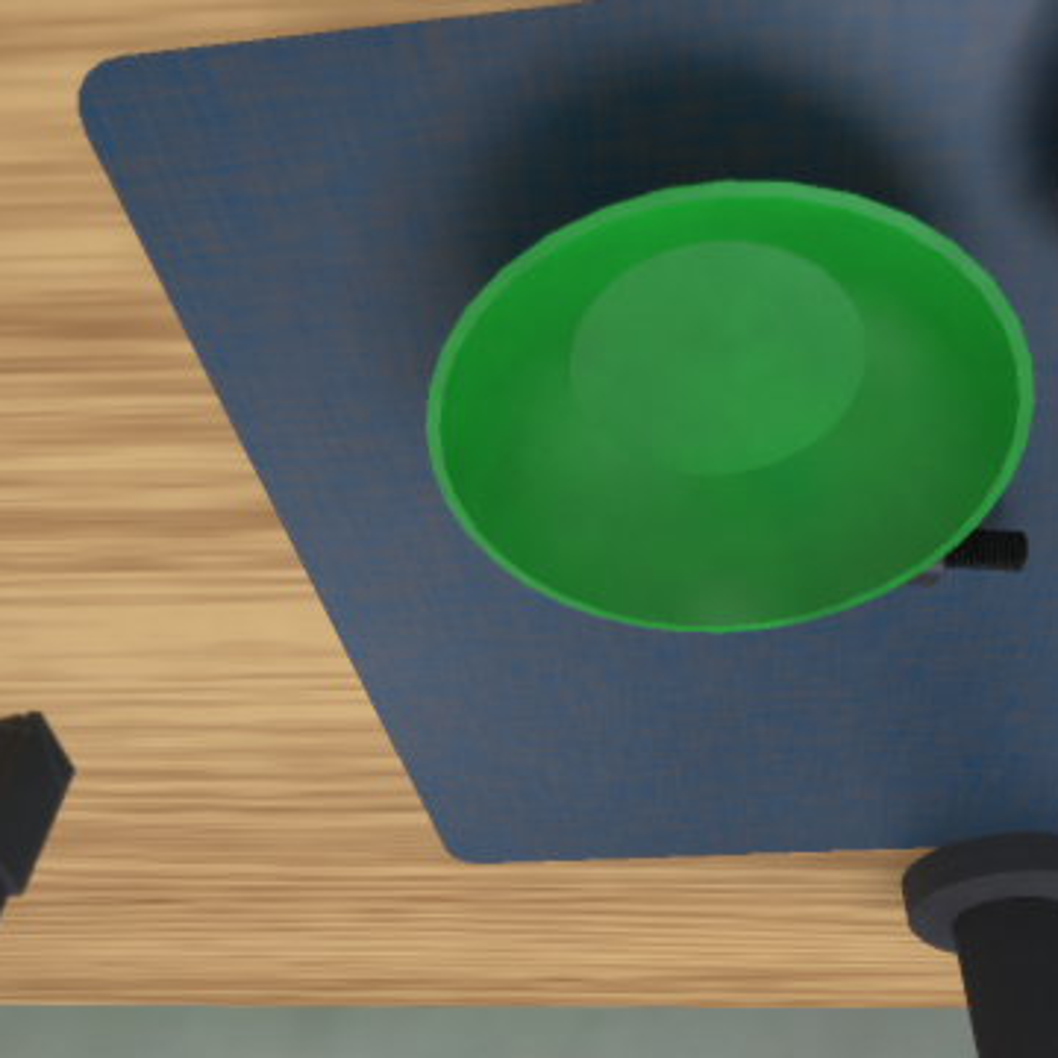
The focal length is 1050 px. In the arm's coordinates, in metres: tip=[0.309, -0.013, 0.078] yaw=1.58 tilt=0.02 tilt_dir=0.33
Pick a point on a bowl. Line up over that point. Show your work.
Bowl: pixel (730, 407)
Where the gripper would land: (601, 108)
Error right in the image: about 0.037 m
Error up in the image: about -0.075 m
Image right, in the arm's axes = (cos(yaw), sin(yaw)) = (cos(1.58), sin(1.58)) = (-0.009, 1.000)
Image up, in the arm's axes = (-sin(yaw), cos(yaw)) = (-1.000, -0.009)
Move = error right * image right + error up * image up = 0.037 * (-0.009, 1.000) + (-0.075) * (-1.000, -0.009) = (0.075, 0.038) m
New position = tip + move = (0.309, -0.013) + (0.075, 0.038) = (0.384, 0.025) m
Distance to move = sqrt(0.075^2 + 0.038^2) = 0.084 m
Lined up before the move (within 0.02 m)? 0.084 >= 0.02, so no
